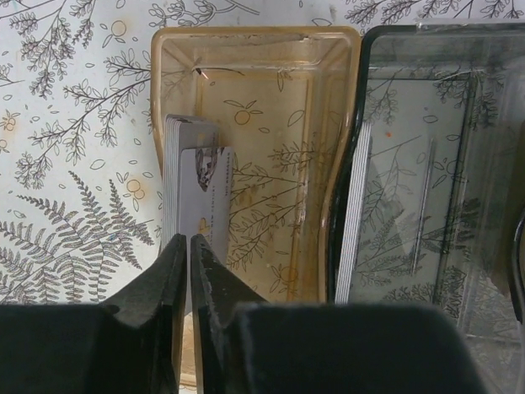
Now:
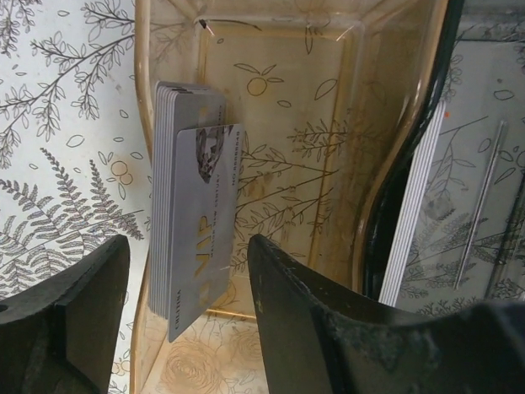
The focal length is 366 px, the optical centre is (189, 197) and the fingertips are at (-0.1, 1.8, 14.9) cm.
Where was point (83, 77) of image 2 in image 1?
[104, 113]
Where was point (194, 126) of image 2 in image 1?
[193, 147]
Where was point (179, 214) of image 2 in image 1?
[184, 214]
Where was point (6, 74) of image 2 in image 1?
[42, 113]
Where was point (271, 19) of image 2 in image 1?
[251, 67]
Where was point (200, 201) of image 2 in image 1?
[200, 206]
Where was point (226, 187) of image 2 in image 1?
[220, 197]
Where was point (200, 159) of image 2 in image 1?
[198, 172]
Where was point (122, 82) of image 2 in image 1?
[136, 116]
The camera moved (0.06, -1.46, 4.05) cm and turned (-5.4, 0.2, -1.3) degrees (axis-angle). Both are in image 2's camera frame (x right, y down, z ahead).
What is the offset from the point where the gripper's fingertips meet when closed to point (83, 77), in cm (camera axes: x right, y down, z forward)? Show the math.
In image 1: (104, 113)
Lens distortion: small
With the camera's turn undone = (104, 113) rotated by (5.4, -0.2, 1.3) degrees = (103, 74)
Parallax in x = 103 - 83 = 20 px
Pixels from centre = 103 - 189 = -86 px
Depth = (focal length × move right - pixels from centre × move ahead) / parallax = (366 × 0.06 - (-86) × 4.05) / 20 = (21.96 - (-348.3)) / 20 = 370.26 / 20 = 18.5 cm
Right of the camera = (x - centre x) × depth / focal length = (83 - 189) × 18.5 / 366 = -5.4 cm
Down from the camera = (y - centre y) × depth / focal length = (77 - 197) × 18.5 / 366 = -6.1 cm
From the fingertips = (right, down, depth) - fingertips = (-5.4, -6.1, 18.5) - (-0.1, 1.8, 14.9) = (-5.3, -7.9, 3.6) cm
Is that point where the fingertips would close? no
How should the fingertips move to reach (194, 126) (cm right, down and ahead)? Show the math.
In image 1: (193, 147)
Lens distortion: small
With the camera's turn undone = (193, 147) rotated by (5.4, -0.2, 1.3) degrees = (193, 111)
Parallax in y = 111 - 126 = -15 px
Pixels from centre = 111 - 197 = -86 px
Depth = (focal length × move down - pixels from centre × move ahead) / parallax = (366 × (-1.46) - (-86) × 4.05) / (-15) = (-534.36 - (-348.3)) / (-15) = -186.06 / (-15) = 12.4 cm
Right of the camera = (x - centre x) × depth / focal length = (194 - 189) × 12.4 / 366 = 0.2 cm
Down from the camera = (y - centre y) × depth / focal length = (126 - 197) × 12.4 / 366 = -2.4 cm
From the fingertips = (right, down, depth) - fingertips = (0.2, -2.4, 12.4) - (-0.1, 1.8, 14.9) = (0.3, -4.2, -2.5) cm
Is that point where the fingertips would close? no
